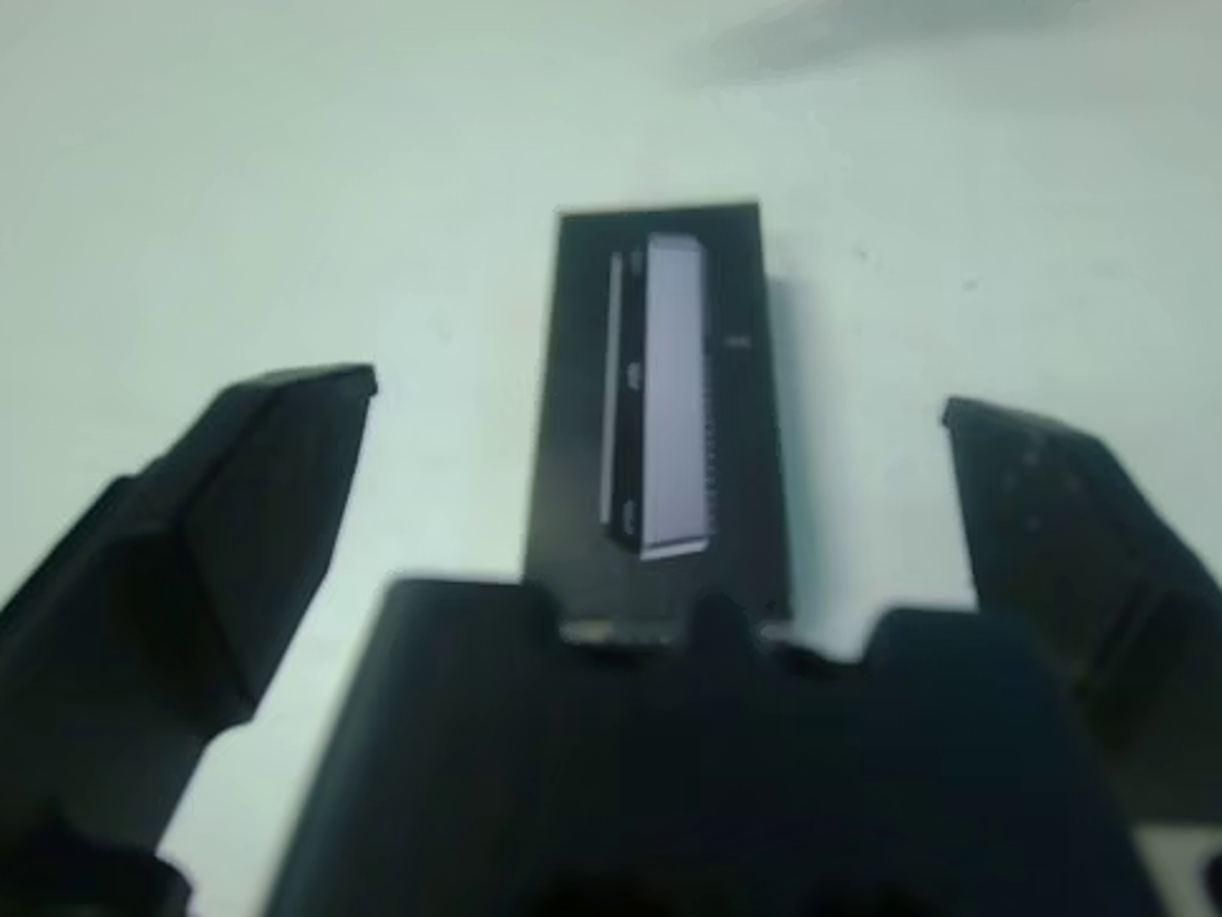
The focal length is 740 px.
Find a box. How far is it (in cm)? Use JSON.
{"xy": [658, 406], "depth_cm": 17.3}
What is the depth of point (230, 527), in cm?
7.9
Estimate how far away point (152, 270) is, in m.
0.249
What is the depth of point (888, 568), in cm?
16.9
